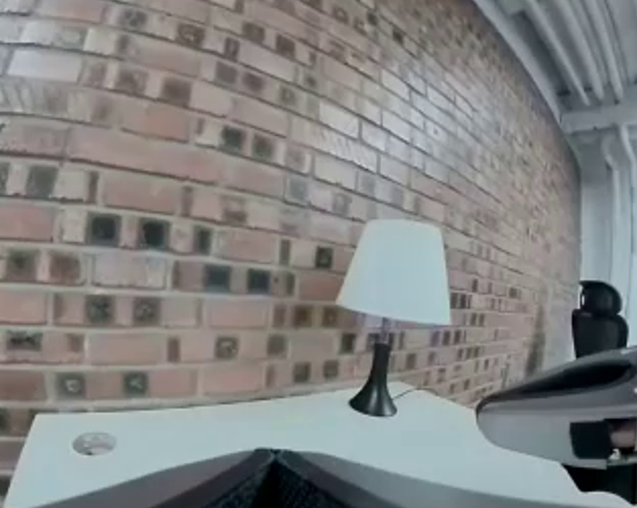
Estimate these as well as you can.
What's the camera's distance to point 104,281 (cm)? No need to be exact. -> Roughly 37 cm from the viewpoint.
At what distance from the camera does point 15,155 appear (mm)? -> 299 mm, roughly.
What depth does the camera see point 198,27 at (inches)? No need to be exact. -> 18 in from the camera.
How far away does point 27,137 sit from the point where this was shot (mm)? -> Looks like 309 mm.
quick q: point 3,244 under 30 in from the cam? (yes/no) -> yes
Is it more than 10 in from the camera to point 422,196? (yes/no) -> yes
